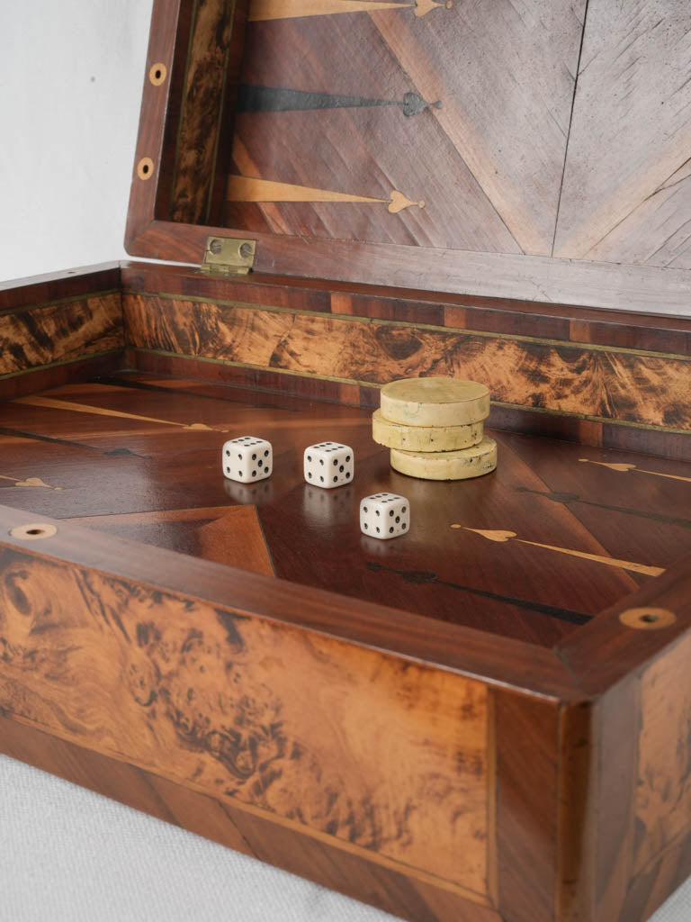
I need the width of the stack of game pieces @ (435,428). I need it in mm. 35 millimetres
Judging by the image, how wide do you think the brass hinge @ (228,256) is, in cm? 1.7 centimetres
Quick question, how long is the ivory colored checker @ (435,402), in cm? 3.0 centimetres
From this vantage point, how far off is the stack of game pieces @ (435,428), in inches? 19.9 inches
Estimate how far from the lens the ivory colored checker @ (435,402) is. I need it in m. 0.506 metres
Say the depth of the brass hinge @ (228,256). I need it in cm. 61.9 centimetres
